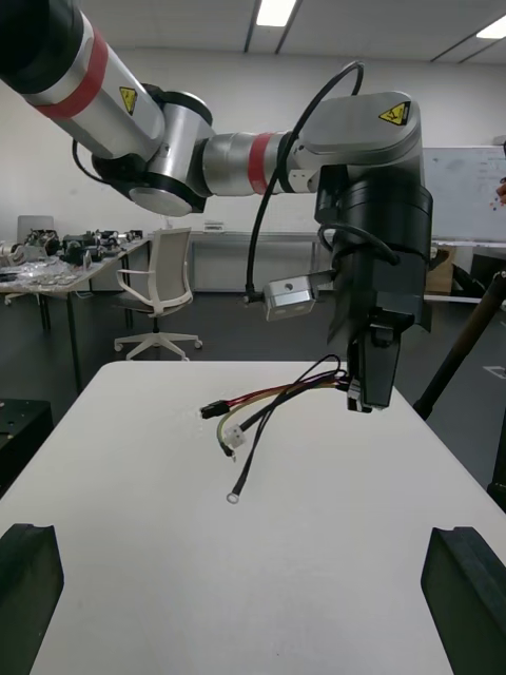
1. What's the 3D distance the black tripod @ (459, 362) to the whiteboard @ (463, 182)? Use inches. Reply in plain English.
The direct distance between the black tripod @ (459, 362) and the whiteboard @ (463, 182) works out to 152.3 inches.
